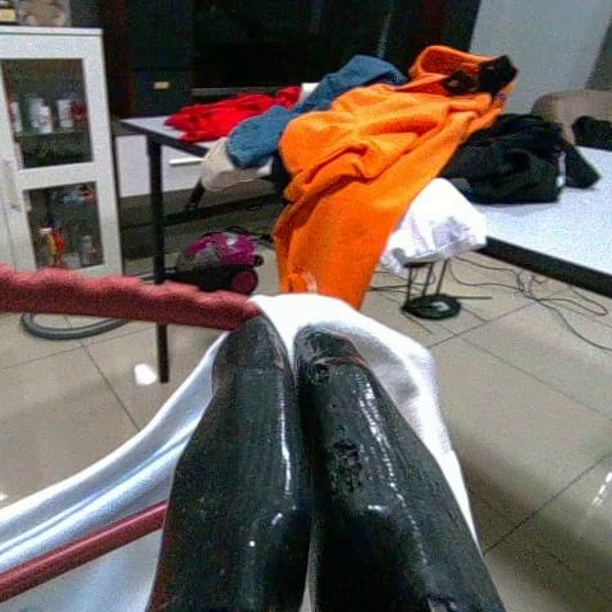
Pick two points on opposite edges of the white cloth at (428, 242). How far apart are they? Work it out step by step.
True size ~ 11.0 cm
Edge pixels: (398, 272), (469, 202)
Apparent size = sqrt((469 - 398)**2 + (272 - 202)**2) = 100 px
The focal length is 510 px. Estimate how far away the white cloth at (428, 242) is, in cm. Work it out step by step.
Depth = focal length * true size / apparent size = 510 * 11.0 / 100 = 56.1 cm
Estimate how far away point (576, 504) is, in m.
1.054
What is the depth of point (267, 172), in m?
0.758
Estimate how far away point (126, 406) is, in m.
1.283
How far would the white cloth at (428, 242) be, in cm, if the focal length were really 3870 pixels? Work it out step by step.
Depth = focal length * true size / apparent size = 3870 * 11.0 / 100 = 425.7 cm
